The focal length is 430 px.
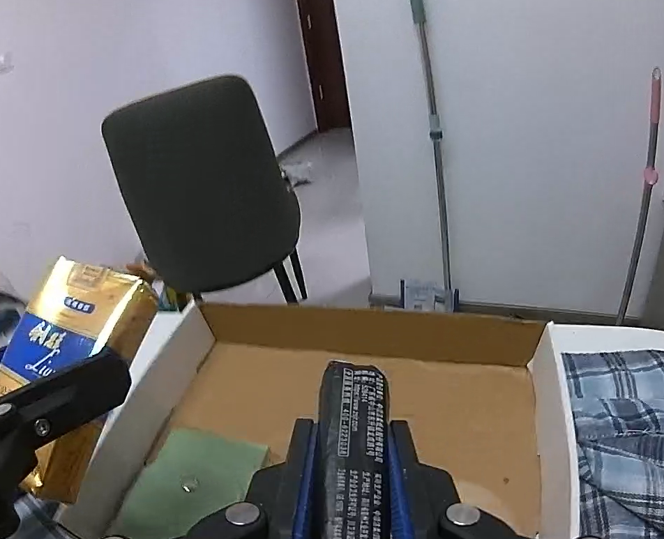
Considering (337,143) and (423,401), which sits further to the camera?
(337,143)

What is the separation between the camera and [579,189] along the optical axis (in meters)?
1.061

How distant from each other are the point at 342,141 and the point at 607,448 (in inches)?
144.03

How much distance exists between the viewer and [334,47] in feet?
11.547

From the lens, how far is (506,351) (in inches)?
9.62

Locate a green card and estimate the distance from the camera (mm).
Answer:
[187,477], 212 mm

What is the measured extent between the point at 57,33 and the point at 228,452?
2019mm

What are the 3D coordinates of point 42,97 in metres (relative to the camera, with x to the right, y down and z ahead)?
(-1.212, -0.769, 1.406)

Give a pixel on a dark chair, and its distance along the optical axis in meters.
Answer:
(201, 185), 0.929 meters

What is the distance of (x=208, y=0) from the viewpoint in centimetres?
233.4

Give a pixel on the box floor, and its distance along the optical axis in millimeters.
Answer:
(453, 394), 242 millimeters

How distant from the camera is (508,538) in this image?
0.206 feet

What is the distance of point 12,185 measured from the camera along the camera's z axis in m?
1.333

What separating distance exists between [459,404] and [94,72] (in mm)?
2128

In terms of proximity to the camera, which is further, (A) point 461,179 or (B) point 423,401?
(A) point 461,179

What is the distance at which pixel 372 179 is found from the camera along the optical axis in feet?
4.210

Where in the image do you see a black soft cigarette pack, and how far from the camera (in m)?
(351,477), 0.092 m

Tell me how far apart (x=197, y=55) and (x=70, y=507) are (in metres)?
2.713

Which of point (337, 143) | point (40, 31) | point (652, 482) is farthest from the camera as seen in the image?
point (337, 143)

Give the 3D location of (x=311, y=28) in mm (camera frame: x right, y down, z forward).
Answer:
(-200, -2225, 3488)

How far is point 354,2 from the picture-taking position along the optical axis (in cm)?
101.1
